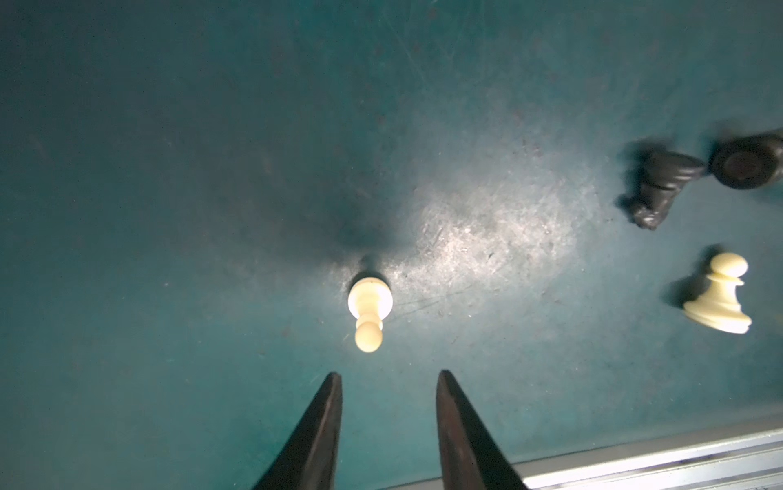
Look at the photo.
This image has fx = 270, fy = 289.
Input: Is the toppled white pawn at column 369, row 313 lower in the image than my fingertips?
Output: no
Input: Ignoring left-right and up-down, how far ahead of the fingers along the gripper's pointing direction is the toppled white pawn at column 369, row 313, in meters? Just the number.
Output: 0.030
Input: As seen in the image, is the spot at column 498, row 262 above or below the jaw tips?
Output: above
